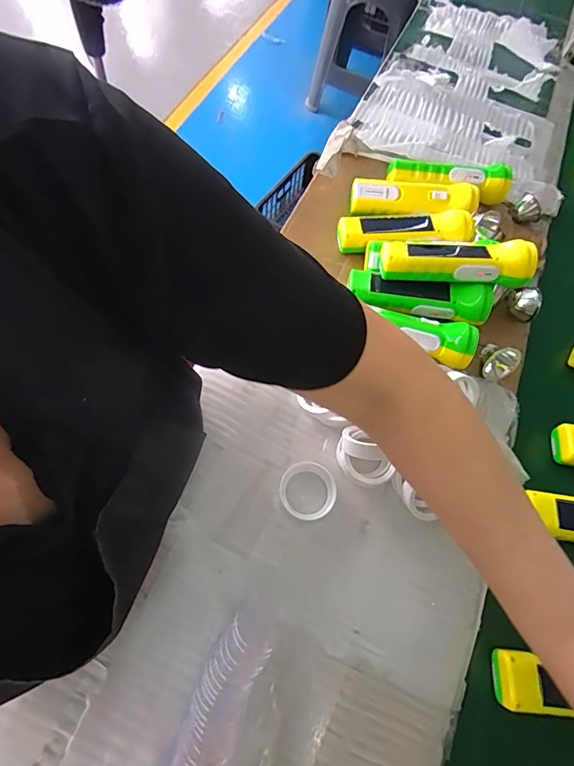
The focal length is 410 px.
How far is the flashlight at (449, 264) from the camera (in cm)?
46.8
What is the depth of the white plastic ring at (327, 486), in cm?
40.4
